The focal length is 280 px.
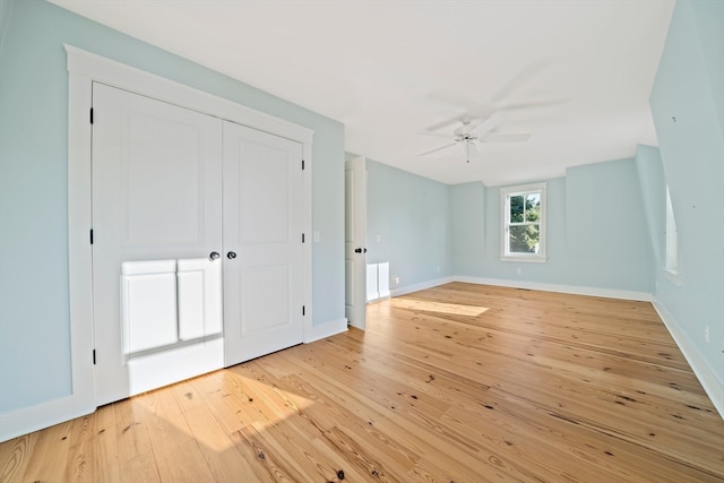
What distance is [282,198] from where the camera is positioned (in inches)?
105

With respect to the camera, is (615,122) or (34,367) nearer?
(34,367)

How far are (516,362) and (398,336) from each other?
1.16 metres

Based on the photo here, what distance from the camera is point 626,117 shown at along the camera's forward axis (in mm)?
3086

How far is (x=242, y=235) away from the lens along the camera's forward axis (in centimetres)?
243

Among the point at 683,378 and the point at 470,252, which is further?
the point at 470,252

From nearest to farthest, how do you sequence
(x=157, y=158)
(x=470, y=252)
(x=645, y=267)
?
(x=157, y=158) → (x=645, y=267) → (x=470, y=252)

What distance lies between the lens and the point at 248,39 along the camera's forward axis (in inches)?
75.6

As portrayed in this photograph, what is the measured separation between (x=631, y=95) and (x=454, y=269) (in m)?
4.93

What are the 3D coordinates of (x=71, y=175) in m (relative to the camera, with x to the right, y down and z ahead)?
(-1.77, -0.40, 1.68)

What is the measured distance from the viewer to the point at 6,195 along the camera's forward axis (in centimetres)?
150

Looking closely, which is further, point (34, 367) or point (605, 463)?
point (34, 367)

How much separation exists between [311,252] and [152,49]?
2.02m

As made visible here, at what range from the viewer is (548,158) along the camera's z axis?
15.3ft

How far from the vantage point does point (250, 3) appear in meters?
1.63

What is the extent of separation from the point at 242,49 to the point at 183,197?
1183 millimetres

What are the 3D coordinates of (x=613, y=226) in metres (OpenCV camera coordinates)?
(4.49, -0.26, 4.90)

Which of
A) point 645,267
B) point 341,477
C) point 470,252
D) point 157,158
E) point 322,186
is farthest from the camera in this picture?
point 470,252

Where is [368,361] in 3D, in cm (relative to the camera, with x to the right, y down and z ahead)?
(6, 107, 245)

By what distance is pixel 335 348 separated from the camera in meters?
2.72

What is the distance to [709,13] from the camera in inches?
49.6

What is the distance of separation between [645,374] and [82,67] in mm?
4582

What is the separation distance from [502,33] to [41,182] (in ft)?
9.86
